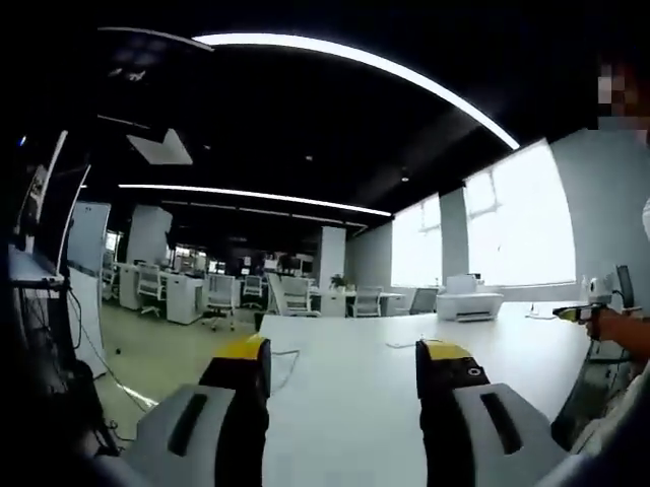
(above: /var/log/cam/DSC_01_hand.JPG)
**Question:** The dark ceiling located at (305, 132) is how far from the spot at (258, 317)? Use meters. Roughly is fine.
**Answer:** 3.0

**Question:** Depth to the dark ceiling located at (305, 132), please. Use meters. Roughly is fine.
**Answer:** 2.5

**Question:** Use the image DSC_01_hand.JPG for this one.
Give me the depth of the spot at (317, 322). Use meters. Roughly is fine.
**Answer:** 1.1

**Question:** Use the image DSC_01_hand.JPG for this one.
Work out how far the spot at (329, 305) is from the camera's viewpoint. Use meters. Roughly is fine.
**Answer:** 3.2

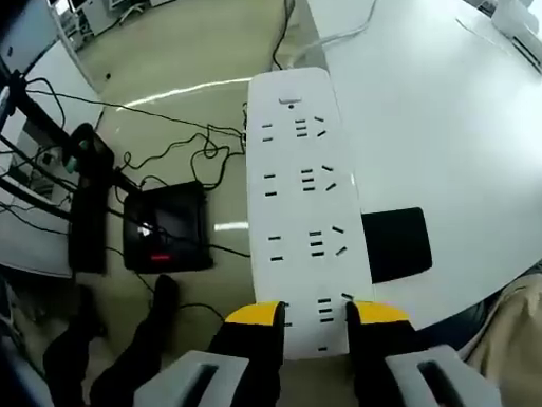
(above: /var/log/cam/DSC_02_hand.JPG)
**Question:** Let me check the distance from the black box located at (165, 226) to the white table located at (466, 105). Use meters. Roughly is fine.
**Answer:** 1.0

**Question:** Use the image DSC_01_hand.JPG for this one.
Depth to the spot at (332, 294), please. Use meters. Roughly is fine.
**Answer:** 3.3

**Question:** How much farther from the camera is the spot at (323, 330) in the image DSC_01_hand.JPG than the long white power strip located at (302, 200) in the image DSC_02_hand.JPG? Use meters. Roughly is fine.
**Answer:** 0.8

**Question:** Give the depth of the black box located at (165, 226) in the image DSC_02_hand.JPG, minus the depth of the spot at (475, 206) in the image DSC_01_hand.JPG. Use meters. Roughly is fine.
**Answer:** -1.9

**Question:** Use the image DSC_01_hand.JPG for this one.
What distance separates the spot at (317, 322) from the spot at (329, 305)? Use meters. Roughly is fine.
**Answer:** 2.2

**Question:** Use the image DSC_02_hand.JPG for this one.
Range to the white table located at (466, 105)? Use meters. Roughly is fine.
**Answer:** 0.2

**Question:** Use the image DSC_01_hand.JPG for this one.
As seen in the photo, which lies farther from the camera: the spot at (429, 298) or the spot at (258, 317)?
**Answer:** spot at (258, 317)

